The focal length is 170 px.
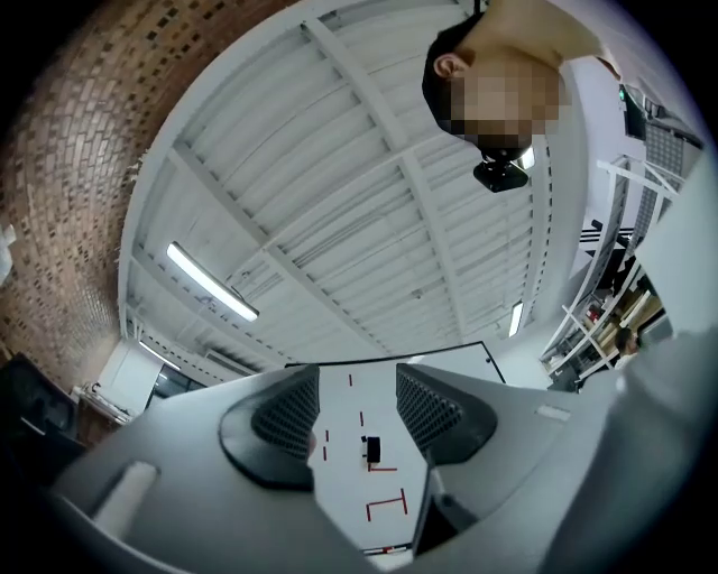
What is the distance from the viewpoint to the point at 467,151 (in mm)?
1226

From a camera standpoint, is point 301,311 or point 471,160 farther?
point 301,311

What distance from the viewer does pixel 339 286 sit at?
7.140ft

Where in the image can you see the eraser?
(373,450)

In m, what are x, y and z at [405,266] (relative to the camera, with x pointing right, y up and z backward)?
(0.581, 0.239, -2.053)

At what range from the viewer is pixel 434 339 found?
330.3 cm

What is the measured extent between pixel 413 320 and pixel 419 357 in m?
2.01

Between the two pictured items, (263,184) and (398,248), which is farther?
(398,248)

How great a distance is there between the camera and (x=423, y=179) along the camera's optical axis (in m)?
1.26

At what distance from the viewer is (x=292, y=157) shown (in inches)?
48.28

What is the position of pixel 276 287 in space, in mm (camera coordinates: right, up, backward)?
(-1095, -30, -2117)

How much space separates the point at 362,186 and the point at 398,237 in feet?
2.17

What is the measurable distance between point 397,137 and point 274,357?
156.68 inches

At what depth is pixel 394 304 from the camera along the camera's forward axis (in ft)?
8.18

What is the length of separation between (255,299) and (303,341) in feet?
3.96

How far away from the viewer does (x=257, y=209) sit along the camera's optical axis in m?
1.47

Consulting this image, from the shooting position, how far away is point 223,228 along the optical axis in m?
1.52

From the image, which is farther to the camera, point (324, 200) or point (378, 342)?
point (378, 342)
